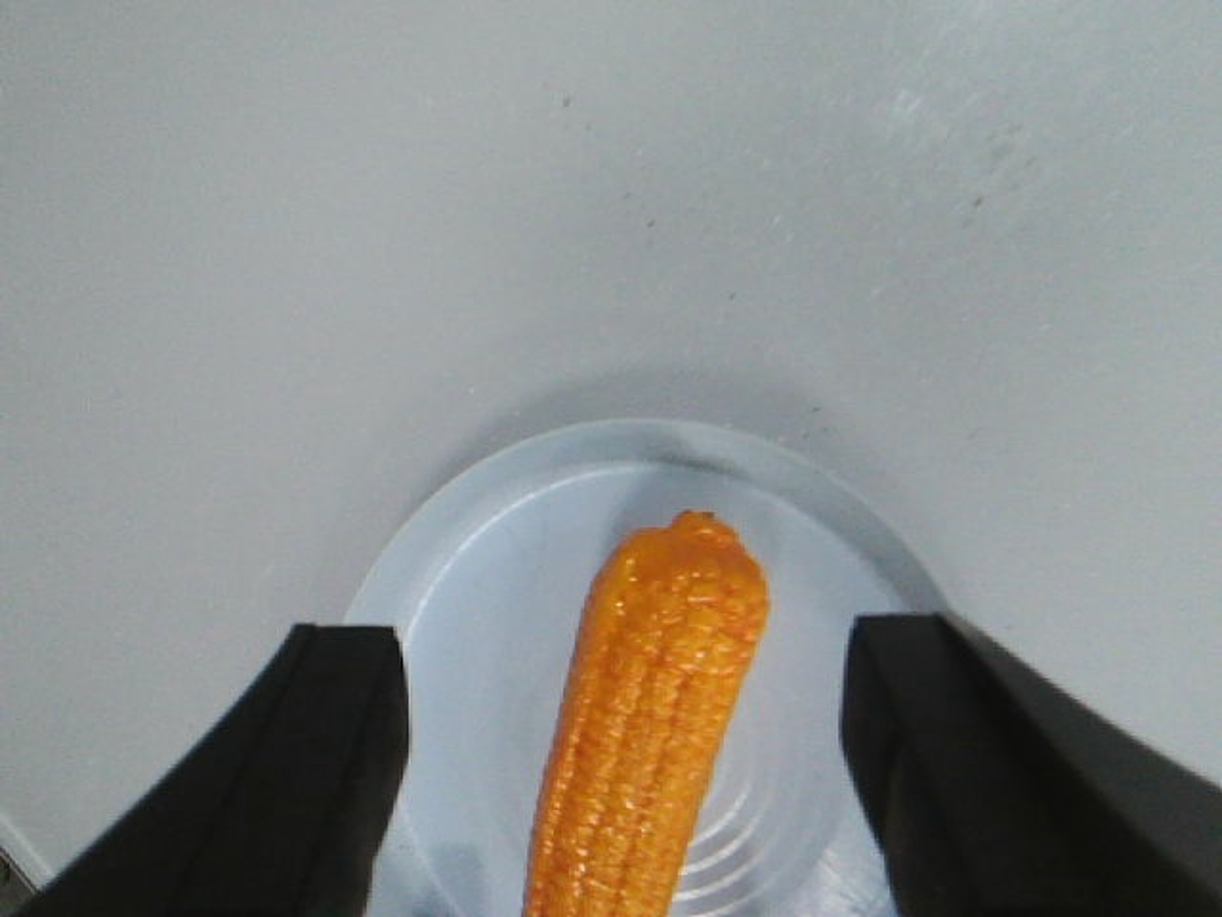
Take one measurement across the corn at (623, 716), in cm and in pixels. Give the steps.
Real size ≈ 3.9 cm
Endpoints: (564, 697), (716, 748)
Size in the image = √((716 − 564)² + (748 − 697)²) = 160 px
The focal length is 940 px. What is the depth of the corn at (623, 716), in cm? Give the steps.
Depth = focal length × real size ÷ size in the image = 940 × 3.9 ÷ 160 = 22.9 cm
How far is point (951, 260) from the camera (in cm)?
25.1
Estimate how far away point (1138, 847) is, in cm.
7.0
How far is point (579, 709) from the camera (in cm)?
23.1
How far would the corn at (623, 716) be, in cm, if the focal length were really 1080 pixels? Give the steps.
Depth = focal length × real size ÷ size in the image = 1080 × 3.9 ÷ 160 = 26.3 cm
